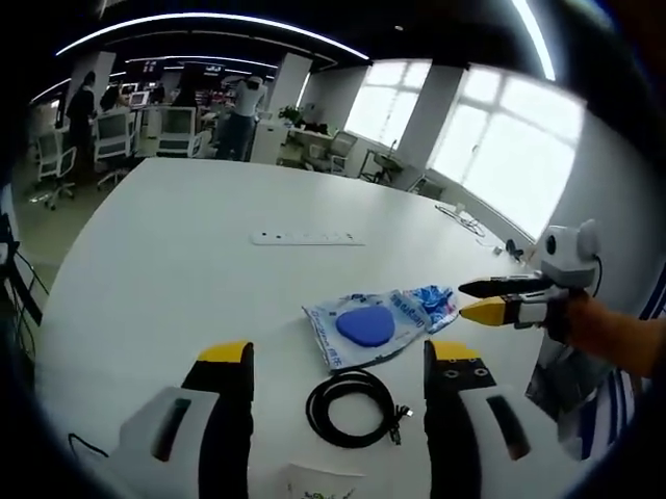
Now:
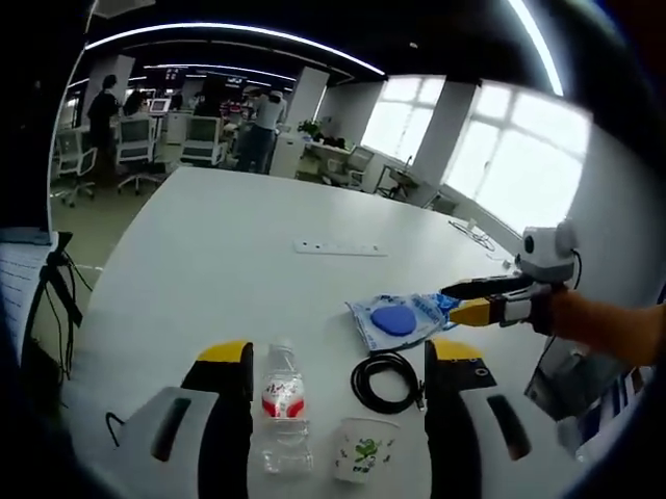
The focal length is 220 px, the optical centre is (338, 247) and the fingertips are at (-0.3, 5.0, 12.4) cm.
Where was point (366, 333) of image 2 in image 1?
[328, 346]
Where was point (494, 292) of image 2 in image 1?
[511, 292]
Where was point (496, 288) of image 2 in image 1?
[514, 288]
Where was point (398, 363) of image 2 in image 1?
[366, 384]
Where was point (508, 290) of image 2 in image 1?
[525, 291]
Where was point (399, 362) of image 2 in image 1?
[367, 383]
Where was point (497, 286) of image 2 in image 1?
[516, 286]
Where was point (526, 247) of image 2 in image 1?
[547, 248]
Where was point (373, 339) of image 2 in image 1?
[336, 354]
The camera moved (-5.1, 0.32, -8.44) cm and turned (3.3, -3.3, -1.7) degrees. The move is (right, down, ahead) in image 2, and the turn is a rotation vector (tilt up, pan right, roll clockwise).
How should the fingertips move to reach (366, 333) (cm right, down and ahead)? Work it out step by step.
In image 1: (328, 346)
Lens distortion: too large to triangulate
Depth by eye ≈ 35.6 cm
Right of the camera ≈ 4.8 cm
Down from the camera ≈ 14.8 cm
From the fingertips = (right, down, depth) - fingertips = (4.8, 14.8, 35.6) - (-0.3, 5.0, 12.4) = (5.1, 9.8, 23.2) cm
If I closed now, would that point be between the fingertips? no
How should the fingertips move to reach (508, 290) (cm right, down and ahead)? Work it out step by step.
In image 1: (525, 291)
Lens distortion: too large to triangulate
Depth by eye ≈ 22.4 cm
Right of the camera ≈ 22.6 cm
Down from the camera ≈ 5.8 cm
From the fingertips = (right, down, depth) - fingertips = (22.6, 5.8, 22.4) - (-0.3, 5.0, 12.4) = (22.9, 0.8, 10.0) cm
If I closed now, would that point be between the fingertips? no
